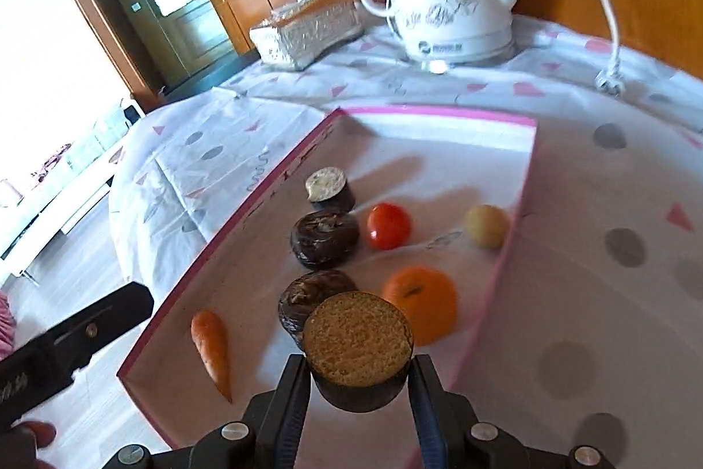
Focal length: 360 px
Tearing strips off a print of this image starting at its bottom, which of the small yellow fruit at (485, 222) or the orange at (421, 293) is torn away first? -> the orange
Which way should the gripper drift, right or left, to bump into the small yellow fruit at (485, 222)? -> right
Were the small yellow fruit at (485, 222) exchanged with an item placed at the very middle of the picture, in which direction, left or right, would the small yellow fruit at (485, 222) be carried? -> left
